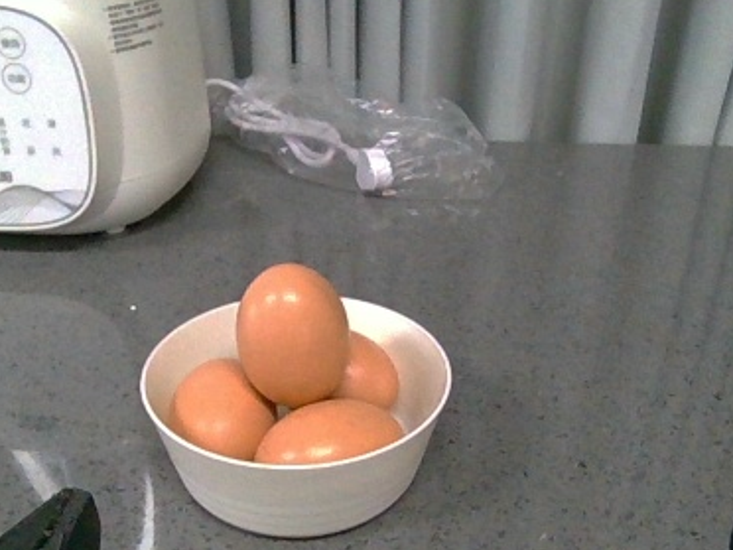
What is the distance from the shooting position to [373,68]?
0.716 m

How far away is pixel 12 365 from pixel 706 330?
0.367 metres

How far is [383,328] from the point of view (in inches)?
13.57

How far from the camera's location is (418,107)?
0.628 meters

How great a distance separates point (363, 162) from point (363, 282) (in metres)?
0.161

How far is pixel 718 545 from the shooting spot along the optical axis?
0.948 feet

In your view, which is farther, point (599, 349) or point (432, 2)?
point (432, 2)

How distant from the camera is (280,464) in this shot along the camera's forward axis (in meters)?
0.270

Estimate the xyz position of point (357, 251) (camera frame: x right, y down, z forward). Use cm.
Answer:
(-0.6, -1.5, 51.6)

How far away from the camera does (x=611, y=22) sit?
0.702 meters

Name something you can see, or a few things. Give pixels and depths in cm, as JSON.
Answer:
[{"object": "white bowl", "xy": [298, 499], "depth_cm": 26.6}, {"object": "egg", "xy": [292, 332], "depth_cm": 28.5}]

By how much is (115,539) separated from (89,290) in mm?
209

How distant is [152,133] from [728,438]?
14.51 inches

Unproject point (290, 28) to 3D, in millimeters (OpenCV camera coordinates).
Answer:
(-67, -215, 704)

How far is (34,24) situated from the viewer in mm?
430

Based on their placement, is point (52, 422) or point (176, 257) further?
point (176, 257)

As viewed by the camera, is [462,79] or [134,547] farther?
[462,79]

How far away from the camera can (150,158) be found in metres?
0.503
